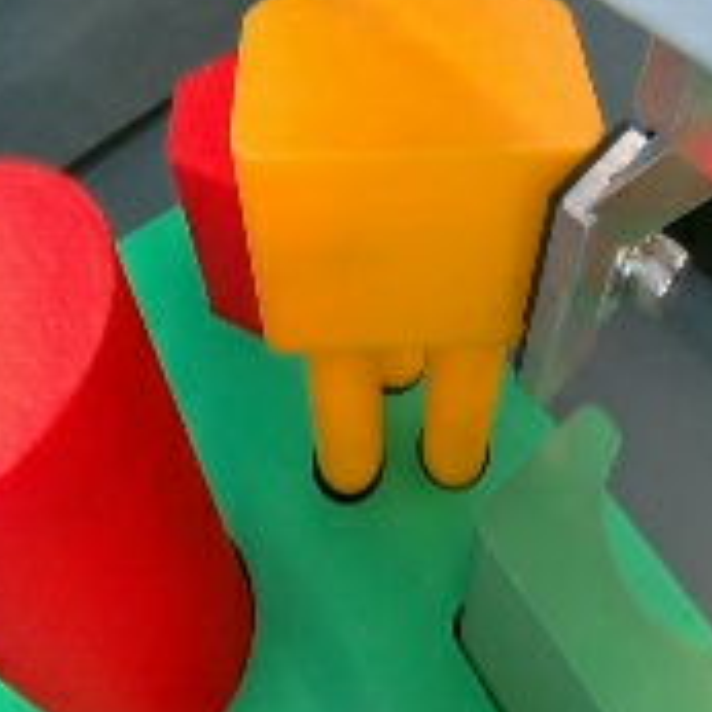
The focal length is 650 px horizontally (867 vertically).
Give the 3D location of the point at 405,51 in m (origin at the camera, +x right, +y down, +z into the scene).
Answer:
(0.010, -0.044, 0.124)

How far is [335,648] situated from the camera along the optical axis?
16.9 cm

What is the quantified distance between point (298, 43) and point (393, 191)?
0.033m

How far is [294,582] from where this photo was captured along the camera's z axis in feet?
0.584

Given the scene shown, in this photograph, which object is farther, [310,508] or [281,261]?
[310,508]

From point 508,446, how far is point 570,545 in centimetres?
6.9

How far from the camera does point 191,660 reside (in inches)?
5.48

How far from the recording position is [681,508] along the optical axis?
0.232m

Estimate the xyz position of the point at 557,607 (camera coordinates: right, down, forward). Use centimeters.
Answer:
(3.8, 3.5, 11.9)

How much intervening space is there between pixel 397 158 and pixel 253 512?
105mm

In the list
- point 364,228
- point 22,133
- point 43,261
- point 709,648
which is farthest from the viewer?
point 22,133

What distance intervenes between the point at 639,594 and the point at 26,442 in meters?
0.152

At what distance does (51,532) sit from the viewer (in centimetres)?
9.2

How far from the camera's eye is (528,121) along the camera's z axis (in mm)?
114

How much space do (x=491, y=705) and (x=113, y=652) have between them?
92 mm

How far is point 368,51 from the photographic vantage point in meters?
0.125

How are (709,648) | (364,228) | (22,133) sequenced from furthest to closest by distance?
(22,133) → (709,648) → (364,228)

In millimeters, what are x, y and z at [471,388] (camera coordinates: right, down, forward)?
(29, 6, 159)

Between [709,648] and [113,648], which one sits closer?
[113,648]

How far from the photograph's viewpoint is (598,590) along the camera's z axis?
0.120 meters

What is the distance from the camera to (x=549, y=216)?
0.112 m

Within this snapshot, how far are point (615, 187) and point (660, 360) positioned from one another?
185 mm

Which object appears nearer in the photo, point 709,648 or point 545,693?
point 545,693
